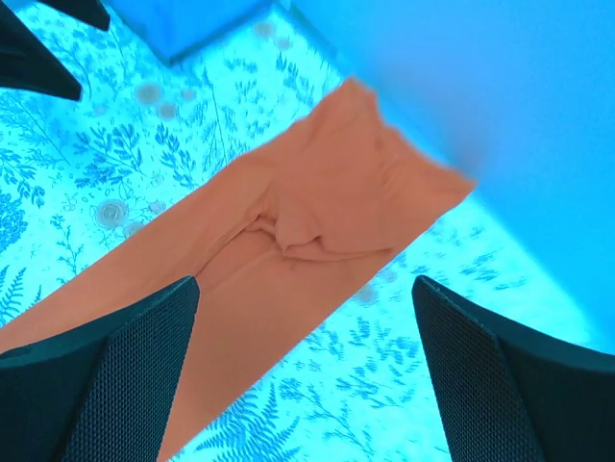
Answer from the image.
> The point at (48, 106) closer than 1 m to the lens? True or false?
True
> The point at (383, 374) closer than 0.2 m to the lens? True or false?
False
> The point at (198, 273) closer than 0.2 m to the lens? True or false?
False
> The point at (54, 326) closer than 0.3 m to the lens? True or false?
False
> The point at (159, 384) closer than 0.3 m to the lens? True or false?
True
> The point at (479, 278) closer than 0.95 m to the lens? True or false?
True
